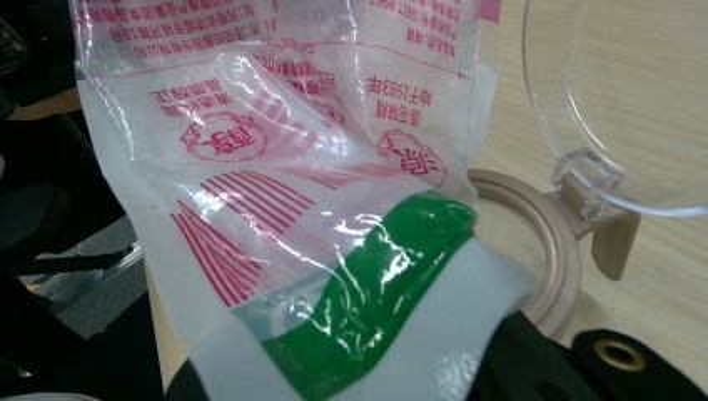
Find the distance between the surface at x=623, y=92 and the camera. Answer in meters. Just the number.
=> 0.264
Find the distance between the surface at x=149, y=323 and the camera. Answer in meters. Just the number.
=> 0.375
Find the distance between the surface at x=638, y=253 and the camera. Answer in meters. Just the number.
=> 0.195
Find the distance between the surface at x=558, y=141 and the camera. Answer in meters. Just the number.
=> 0.124
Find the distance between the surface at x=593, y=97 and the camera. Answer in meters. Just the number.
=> 0.271
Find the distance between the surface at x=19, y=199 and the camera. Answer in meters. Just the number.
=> 0.361
